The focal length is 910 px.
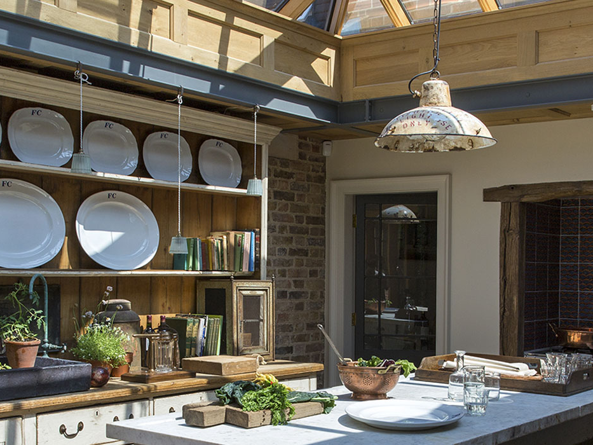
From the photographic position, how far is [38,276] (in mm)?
4665

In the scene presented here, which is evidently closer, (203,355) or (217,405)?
(217,405)

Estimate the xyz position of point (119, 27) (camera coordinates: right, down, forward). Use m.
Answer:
(-0.87, -0.96, 4.47)

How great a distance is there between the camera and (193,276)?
218 inches

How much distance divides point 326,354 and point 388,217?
1.13 m

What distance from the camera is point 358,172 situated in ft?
22.3

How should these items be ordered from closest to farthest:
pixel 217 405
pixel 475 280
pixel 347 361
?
pixel 217 405, pixel 347 361, pixel 475 280

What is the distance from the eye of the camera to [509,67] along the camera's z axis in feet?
17.2

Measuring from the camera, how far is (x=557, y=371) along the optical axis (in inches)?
152

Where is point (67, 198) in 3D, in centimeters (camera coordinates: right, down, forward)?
(-124, -13, 489)

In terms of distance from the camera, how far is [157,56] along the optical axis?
15.3 feet

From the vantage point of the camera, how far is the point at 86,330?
471 centimetres

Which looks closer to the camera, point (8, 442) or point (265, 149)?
point (8, 442)

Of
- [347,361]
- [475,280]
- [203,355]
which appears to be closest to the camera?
[347,361]

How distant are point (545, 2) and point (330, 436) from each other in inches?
126

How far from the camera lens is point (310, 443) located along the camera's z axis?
2.75 m

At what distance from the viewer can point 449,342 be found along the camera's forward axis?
6.43m

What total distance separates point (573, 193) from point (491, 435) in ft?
11.1

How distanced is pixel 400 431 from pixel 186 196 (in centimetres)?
299

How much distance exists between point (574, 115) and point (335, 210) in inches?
75.4

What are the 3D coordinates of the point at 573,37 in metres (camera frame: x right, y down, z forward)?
(1.52, -1.02, 5.02)

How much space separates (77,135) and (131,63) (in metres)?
0.61
